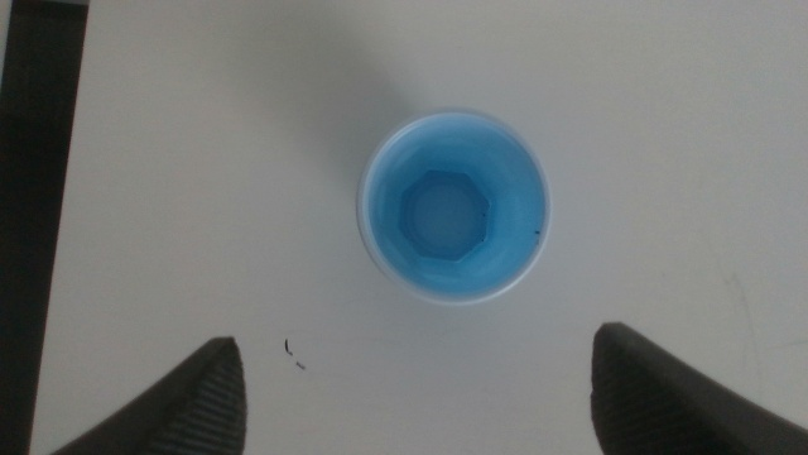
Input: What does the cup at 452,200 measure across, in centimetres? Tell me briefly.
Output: To grasp the cup at 452,200, the gripper must open about 7.1 centimetres.
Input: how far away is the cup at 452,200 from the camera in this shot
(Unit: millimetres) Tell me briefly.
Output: In camera coordinates, the cup at 452,200 has a depth of 283 millimetres.
